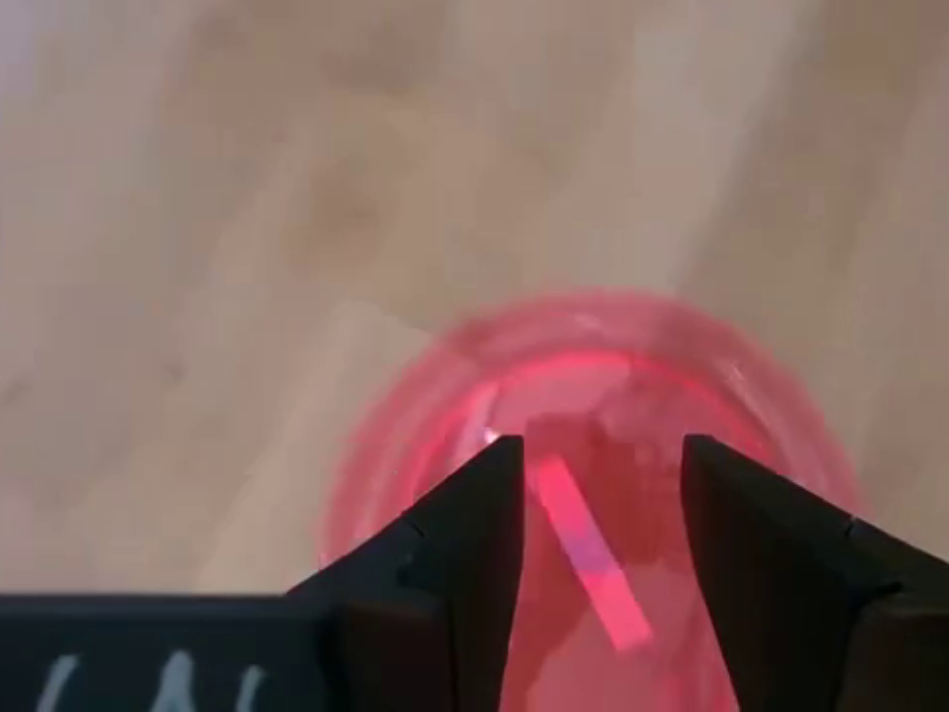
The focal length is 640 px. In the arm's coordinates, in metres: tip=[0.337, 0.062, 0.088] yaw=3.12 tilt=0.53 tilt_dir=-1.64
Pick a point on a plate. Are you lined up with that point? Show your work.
Plate: at (592, 465)
Going straight down, the gripper lands at: (571, 477)
Gap right in the image ≈ 0.007 m
Gap up in the image ≈ 0.004 m
Image right, in the arm's axes = (cos(yaw), sin(yaw)) = (cos(3.12), sin(3.12)) = (-1.000, 0.022)
Image up, in the arm's axes = (-sin(yaw), cos(yaw)) = (-0.022, -1.000)
Move = gap right * image right + gap up * image up = 0.007 * (-1.000, 0.022) + 0.004 * (-0.022, -1.000) = (-0.007, -0.004) m
Goal = tip + move = (0.337, 0.062) + (-0.007, -0.004) = (0.330, 0.058) m
Length of the move = sqrt((-0.007)^2 + (-0.004)^2) = 0.008 m
Lined up (within 0.02 m)? 0.008 < 0.02, so yes
